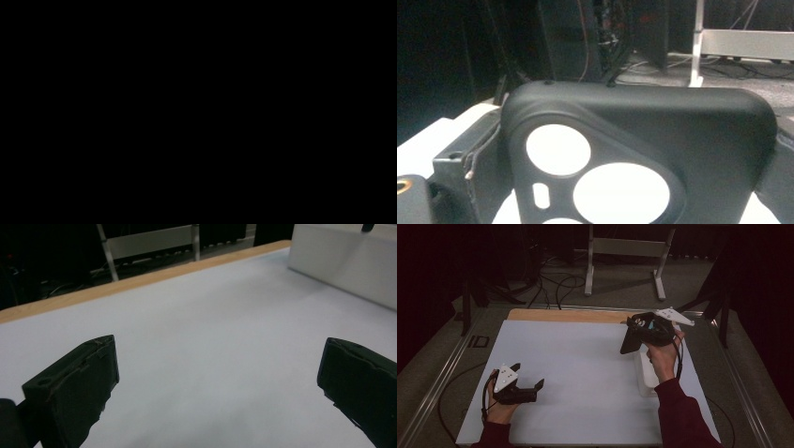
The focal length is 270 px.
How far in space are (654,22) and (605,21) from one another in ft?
1.203

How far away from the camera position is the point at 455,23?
4.161 ft

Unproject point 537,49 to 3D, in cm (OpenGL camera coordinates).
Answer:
(-31.0, 33.8, -144.9)

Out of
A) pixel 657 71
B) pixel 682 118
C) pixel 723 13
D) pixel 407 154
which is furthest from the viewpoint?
pixel 657 71

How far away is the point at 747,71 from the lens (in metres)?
1.785

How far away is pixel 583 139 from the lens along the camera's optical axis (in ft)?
0.251

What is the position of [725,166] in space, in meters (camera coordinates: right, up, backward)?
(0.039, -0.016, -0.079)

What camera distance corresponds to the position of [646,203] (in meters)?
0.085

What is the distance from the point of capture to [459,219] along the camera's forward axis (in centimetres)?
7.3

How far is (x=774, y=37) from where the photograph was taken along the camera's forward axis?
4.399ft

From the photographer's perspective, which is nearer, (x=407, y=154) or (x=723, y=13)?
(x=407, y=154)

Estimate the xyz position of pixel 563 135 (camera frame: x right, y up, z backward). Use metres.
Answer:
(-0.009, -0.007, -0.076)

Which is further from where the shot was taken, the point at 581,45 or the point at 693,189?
the point at 581,45

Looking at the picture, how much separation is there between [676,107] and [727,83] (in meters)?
1.848

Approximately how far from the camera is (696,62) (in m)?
1.579

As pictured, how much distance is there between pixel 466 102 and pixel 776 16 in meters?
1.783

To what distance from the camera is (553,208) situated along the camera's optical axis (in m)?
0.087

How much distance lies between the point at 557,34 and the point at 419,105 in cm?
74.0

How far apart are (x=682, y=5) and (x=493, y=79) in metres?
1.258

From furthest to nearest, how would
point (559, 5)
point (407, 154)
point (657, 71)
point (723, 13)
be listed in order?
1. point (657, 71)
2. point (723, 13)
3. point (559, 5)
4. point (407, 154)

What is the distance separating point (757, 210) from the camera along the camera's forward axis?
1.056ft

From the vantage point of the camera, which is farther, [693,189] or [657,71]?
[657,71]

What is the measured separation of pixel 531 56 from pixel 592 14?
1.326 feet
